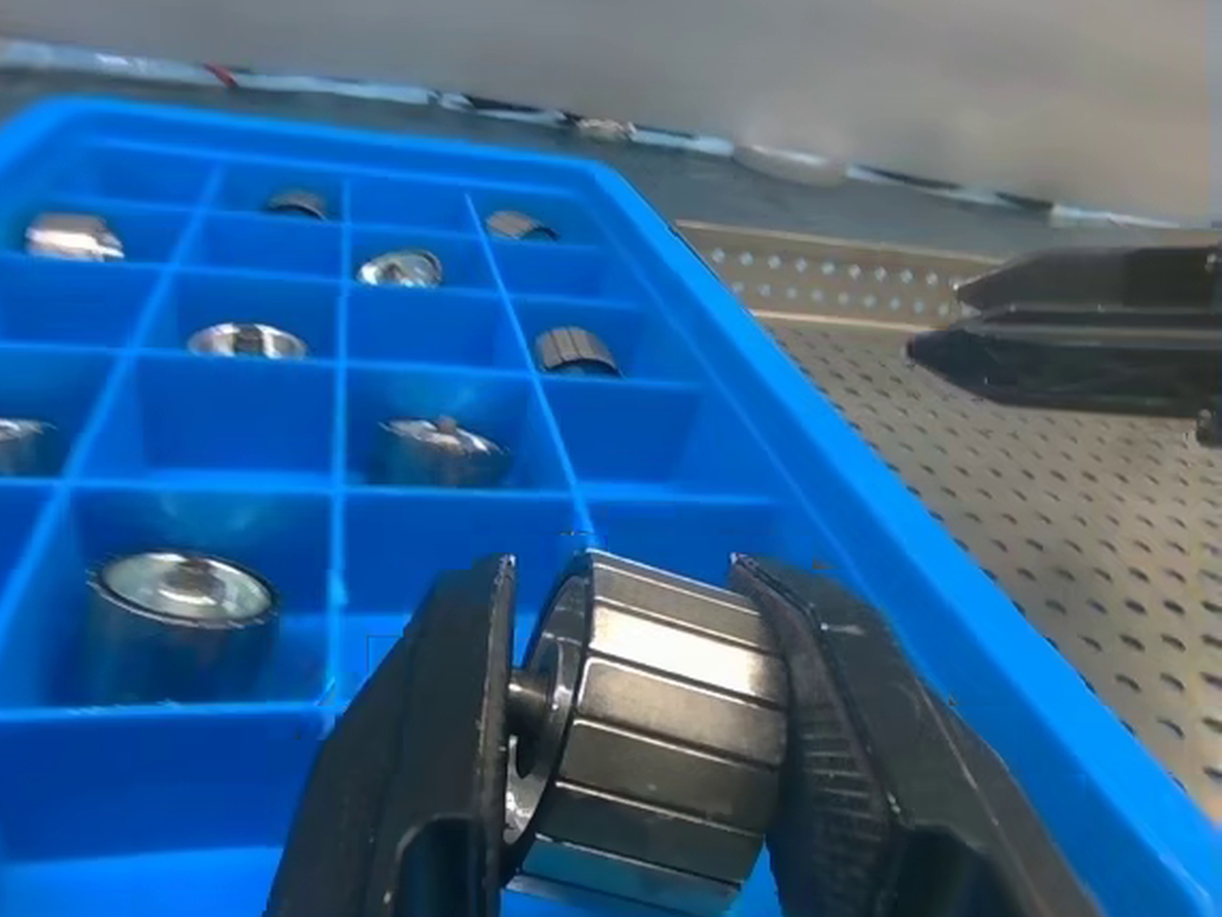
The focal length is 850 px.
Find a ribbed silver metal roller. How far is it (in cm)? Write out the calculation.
Position in the image: (647, 700)
Endpoints: (621, 899), (667, 573)
Apparent size = sqrt((667 - 621)^2 + (899 - 573)^2) = 329 px
Actual size ≈ 3.1 cm
Depth = focal length * actual size / apparent size = 850 * 3.1 / 329 = 8.0 cm
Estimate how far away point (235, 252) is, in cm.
29.4
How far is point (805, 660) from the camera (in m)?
0.076
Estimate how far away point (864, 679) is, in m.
0.071
